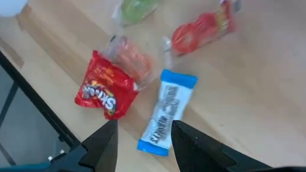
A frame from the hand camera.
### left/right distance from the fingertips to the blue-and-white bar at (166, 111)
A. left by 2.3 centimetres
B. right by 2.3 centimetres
B

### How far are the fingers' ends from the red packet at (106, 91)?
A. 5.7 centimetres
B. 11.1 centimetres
B

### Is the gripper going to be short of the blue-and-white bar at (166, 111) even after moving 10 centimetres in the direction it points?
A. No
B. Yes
A

